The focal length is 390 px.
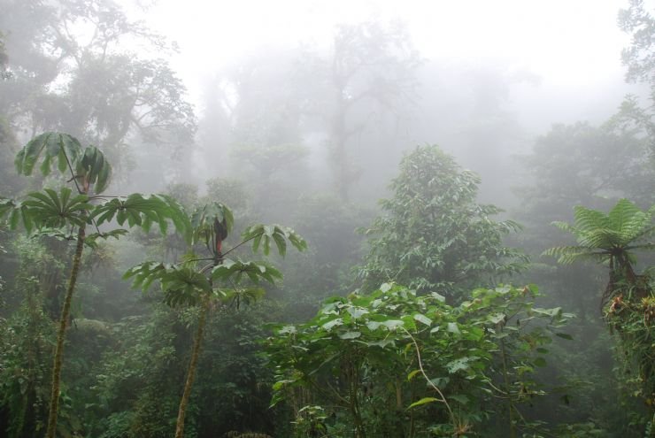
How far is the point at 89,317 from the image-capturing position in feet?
33.1

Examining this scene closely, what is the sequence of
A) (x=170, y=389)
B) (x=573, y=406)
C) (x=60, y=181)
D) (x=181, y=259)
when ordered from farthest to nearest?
(x=60, y=181) > (x=573, y=406) > (x=170, y=389) > (x=181, y=259)

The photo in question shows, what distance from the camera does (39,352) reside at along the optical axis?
513cm

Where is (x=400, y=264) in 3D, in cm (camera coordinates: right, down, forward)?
(131, 81, 702)

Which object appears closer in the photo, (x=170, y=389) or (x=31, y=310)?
(x=31, y=310)

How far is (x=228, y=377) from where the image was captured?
661cm

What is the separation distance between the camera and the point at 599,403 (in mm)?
7383

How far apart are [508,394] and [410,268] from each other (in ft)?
14.2

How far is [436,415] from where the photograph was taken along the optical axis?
102 inches

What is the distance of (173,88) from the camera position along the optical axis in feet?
47.9

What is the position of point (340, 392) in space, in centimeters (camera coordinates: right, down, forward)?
(10, 135, 304)

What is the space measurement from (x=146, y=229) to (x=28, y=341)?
3.70m

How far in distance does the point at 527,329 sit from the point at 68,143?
10.1 meters

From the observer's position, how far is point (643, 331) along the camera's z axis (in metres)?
3.45

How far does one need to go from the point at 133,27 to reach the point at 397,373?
16.8 metres

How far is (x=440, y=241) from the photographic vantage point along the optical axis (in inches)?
275

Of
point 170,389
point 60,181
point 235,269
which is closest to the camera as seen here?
point 235,269

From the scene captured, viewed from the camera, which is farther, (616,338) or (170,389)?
(170,389)

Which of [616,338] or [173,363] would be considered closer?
[616,338]

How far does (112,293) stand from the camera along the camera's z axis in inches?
461

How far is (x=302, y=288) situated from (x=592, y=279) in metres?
7.88

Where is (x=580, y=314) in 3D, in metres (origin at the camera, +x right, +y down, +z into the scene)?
(6.61, 2.50, 10.23)

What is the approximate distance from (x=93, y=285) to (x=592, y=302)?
13337 mm
